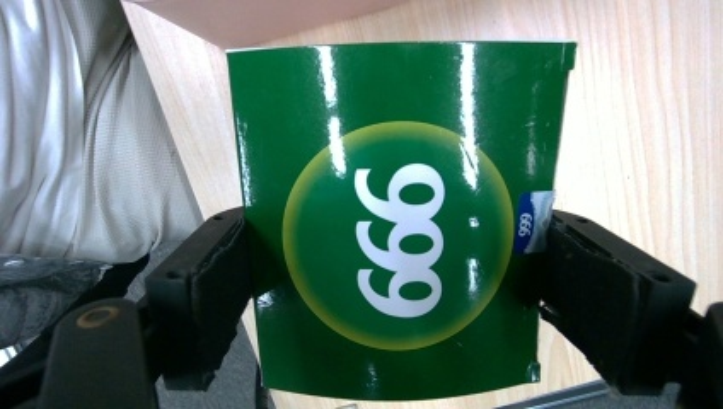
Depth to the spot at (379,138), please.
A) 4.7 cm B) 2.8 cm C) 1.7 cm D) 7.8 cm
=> D) 7.8 cm
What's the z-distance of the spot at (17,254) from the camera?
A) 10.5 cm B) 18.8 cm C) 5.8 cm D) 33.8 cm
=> D) 33.8 cm
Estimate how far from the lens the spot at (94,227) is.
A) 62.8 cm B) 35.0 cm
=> B) 35.0 cm
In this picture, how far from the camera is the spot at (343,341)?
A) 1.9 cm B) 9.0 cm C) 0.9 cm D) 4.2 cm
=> B) 9.0 cm
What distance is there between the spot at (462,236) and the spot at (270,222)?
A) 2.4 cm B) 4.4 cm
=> B) 4.4 cm
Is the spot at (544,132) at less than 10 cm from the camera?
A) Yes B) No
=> A) Yes
